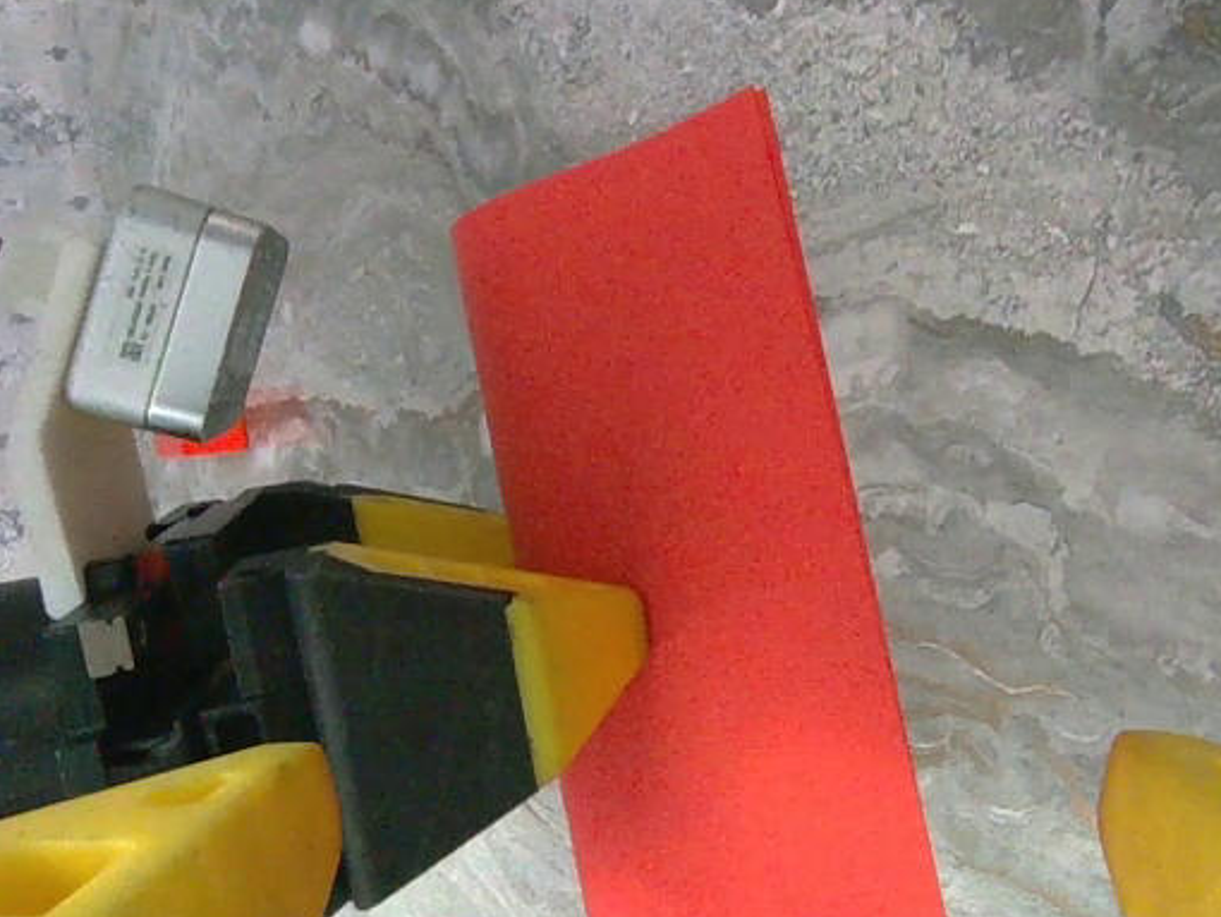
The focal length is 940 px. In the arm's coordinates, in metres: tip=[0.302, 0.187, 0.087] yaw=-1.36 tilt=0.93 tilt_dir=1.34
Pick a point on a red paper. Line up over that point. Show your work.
Red paper: pixel (757, 865)
Going straight down, the gripper lands at: (1087, 633)
Gap right in the picture ≈ -0.067 m
Gap up in the picture ≈ -0.062 m
Picture right, in the arm's axes = (cos(yaw), sin(yaw)) = (cos(-1.36), sin(-1.36)) = (0.209, -0.978)
Picture up, in the arm's axes = (-sin(yaw), cos(yaw)) = (0.978, 0.209)
Move = gap right × picture right + gap up × picture up = -0.067 × (0.209, -0.978) + (-0.062) × (0.978, 0.209) = (-0.075, 0.053) m
Target = tip + move = (0.302, 0.187) + (-0.075, 0.053) = (0.227, 0.240) m
Length of the move = √((-0.075)² + 0.053²) = 0.092 m
Lined up before moving (within 0.02 m)? 0.092 ≥ 0.02, so no
